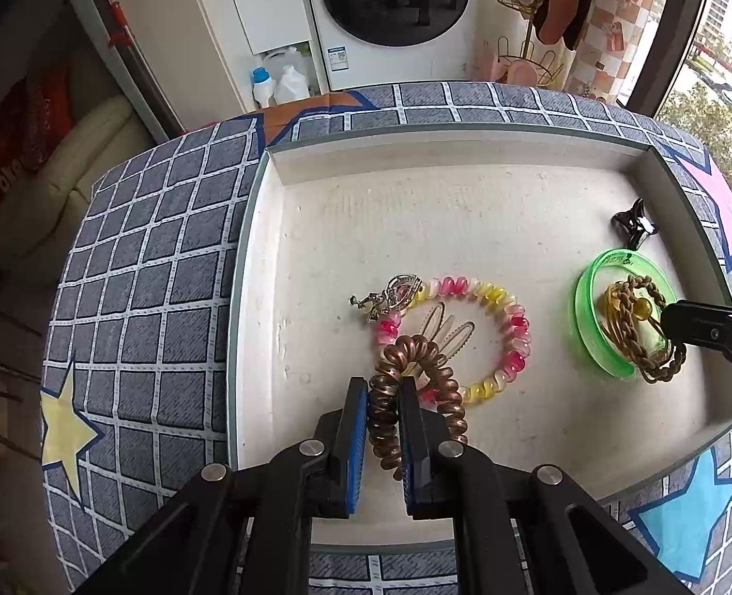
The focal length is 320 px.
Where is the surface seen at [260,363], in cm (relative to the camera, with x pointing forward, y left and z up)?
(14.8, 5.2, -3.2)

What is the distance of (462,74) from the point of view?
3.383ft

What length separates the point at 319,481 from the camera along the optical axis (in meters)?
0.07

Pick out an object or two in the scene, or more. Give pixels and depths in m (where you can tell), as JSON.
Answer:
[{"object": "brown spiral hair tie", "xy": [422, 365]}, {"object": "silver charm", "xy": [395, 292], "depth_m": 0.147}, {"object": "shallow white tray", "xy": [432, 157], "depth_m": 0.189}]

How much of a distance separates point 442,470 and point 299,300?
122mm

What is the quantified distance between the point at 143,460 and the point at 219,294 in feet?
0.40

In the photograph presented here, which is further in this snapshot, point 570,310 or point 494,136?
point 494,136

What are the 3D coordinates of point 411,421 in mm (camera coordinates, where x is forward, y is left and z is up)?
(85, -13, -35)

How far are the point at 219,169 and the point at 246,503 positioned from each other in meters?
0.25

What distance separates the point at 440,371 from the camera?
0.404ft

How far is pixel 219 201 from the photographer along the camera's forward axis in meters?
0.21

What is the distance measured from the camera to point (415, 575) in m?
0.11

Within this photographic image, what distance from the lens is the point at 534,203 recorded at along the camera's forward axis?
175 mm

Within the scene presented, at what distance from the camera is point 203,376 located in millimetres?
162

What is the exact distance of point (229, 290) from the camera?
18.2 cm

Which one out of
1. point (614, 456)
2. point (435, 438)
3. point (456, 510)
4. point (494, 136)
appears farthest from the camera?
point (494, 136)

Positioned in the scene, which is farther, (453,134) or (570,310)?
(453,134)

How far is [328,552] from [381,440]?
0.171 ft
